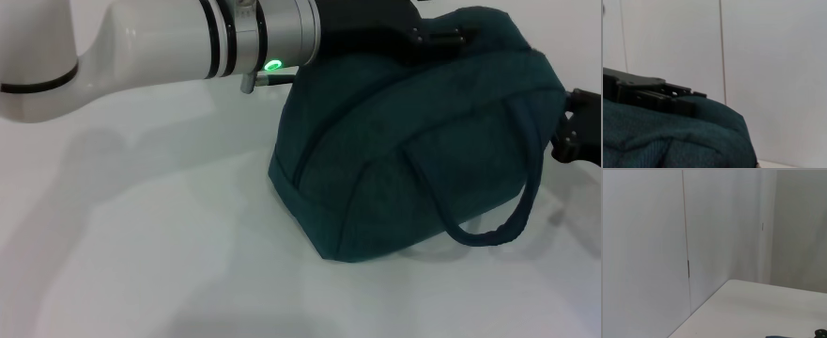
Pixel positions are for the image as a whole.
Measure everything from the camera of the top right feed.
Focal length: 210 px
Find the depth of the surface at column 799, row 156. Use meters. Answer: 0.425
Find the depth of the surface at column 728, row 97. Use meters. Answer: 0.493
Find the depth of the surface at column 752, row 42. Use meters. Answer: 0.448
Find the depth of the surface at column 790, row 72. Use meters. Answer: 0.416
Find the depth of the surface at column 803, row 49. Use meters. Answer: 0.399
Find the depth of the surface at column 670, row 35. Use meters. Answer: 0.566
